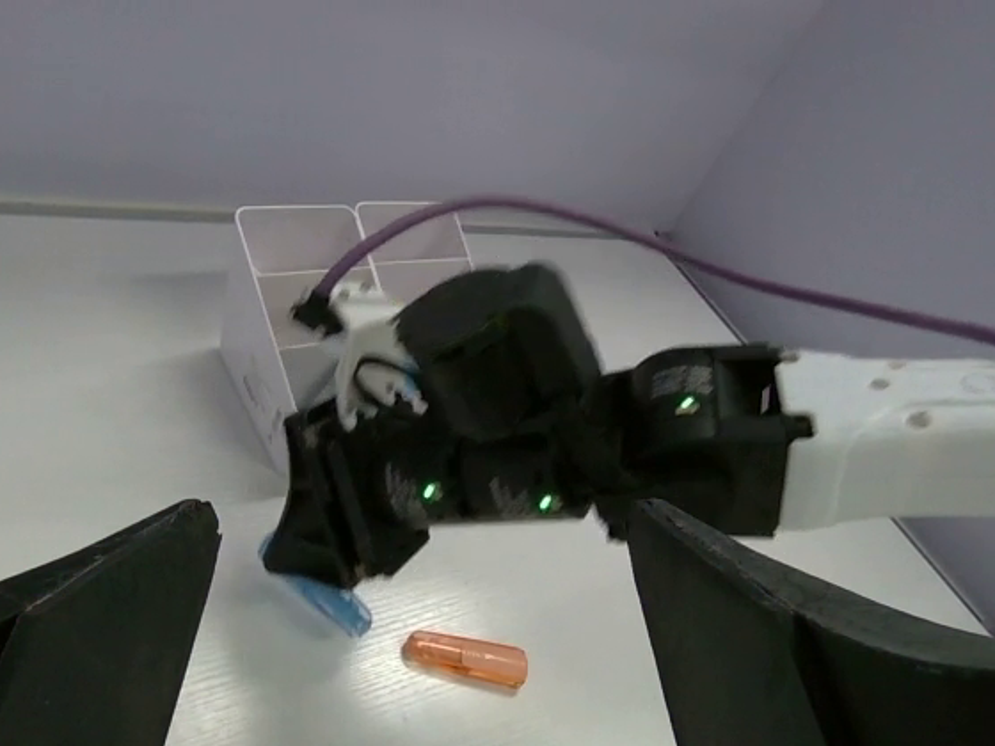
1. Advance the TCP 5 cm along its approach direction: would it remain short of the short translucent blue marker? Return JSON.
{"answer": true}
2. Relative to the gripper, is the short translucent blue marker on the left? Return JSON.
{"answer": true}
